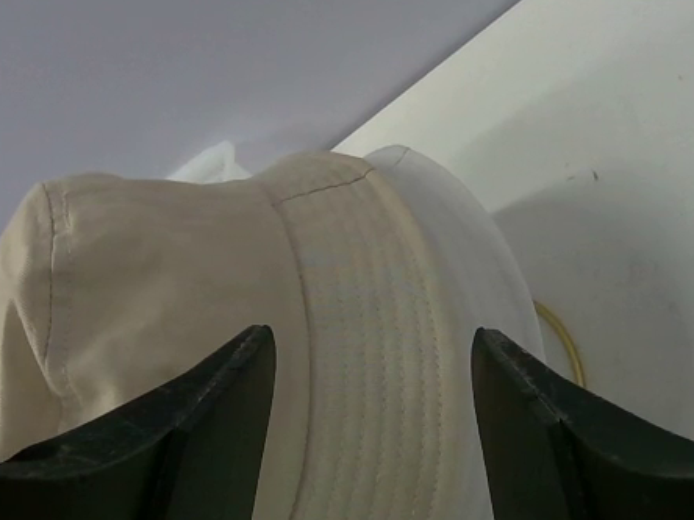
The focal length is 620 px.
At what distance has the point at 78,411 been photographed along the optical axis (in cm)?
18.9

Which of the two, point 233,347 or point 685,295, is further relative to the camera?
point 685,295

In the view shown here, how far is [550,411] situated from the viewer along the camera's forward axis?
0.089 meters

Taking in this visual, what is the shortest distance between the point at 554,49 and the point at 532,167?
3.34 inches

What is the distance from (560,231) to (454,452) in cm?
20.2

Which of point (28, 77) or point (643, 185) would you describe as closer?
point (643, 185)

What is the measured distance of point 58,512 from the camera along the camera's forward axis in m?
0.052

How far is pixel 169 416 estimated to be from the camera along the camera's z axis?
0.090 meters

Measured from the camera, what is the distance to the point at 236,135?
635mm

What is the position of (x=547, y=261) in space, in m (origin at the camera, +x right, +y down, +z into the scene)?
(0.119, 0.001, 0.360)

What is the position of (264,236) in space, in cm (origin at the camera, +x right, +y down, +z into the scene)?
(-2.9, -0.9, 22.5)

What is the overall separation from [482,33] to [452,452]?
1.214ft

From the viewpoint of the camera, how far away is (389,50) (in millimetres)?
511

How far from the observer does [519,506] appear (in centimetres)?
9.8

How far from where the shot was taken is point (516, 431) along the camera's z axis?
99 millimetres

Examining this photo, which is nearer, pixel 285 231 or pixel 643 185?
pixel 285 231

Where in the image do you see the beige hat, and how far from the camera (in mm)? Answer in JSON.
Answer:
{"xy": [144, 303], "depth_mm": 200}

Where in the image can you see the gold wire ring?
[565,342]

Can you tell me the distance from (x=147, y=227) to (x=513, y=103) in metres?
0.294
